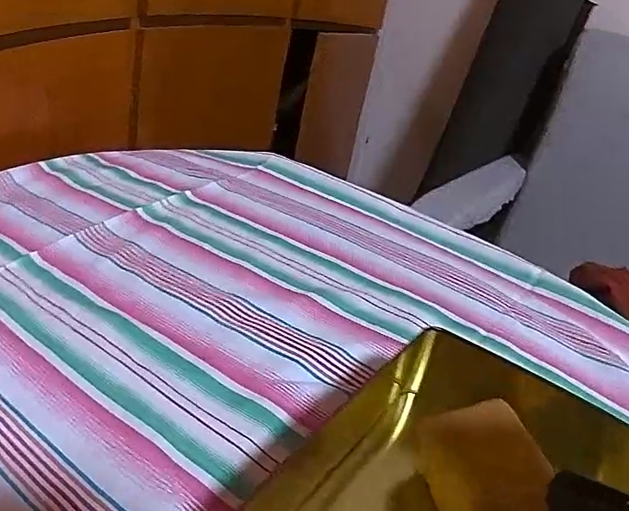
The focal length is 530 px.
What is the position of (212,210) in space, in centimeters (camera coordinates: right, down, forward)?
(-9.6, -4.6, 50.4)

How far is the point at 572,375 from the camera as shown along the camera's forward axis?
1.182 ft

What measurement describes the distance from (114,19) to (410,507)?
0.696 meters

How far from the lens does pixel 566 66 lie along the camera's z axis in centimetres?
88.7

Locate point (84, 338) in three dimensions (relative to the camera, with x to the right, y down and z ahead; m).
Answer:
(-0.145, 0.046, 0.309)

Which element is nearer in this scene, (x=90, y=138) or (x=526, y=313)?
(x=526, y=313)

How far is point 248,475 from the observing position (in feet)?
0.786

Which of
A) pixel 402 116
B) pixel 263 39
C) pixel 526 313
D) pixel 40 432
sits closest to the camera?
pixel 40 432

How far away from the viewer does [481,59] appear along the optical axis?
104.1 centimetres

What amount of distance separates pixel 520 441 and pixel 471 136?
91.6 centimetres

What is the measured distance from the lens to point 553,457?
0.270 metres

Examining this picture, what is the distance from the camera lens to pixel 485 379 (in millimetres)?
286

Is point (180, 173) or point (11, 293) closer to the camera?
point (11, 293)

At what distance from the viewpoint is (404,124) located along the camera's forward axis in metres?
1.354

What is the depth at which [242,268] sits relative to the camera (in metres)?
0.416

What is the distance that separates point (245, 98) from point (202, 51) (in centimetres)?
16.4

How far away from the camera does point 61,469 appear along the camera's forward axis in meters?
0.221

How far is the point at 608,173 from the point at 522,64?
0.942 ft

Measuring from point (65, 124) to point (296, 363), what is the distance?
0.533m

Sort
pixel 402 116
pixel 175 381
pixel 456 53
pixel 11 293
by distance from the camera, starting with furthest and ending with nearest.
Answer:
pixel 402 116
pixel 456 53
pixel 11 293
pixel 175 381

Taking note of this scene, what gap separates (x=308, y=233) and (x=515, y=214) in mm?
603

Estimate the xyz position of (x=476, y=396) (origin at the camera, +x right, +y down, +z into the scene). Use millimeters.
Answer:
(95, 79, 290)

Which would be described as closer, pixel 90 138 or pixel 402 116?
pixel 90 138
